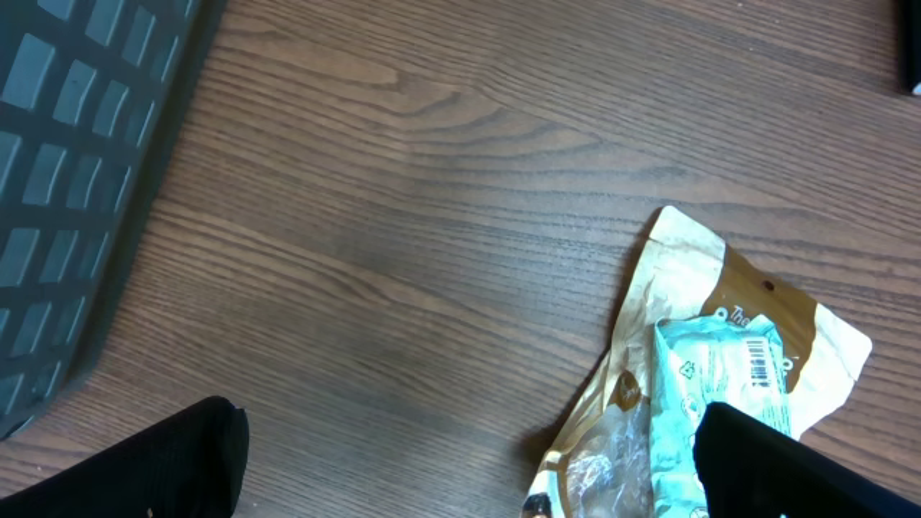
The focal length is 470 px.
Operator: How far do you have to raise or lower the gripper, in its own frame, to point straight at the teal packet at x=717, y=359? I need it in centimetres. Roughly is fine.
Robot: down by 8
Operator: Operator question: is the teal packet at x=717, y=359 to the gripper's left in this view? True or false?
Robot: false
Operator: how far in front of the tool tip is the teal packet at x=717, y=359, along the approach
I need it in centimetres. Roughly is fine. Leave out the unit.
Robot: 12
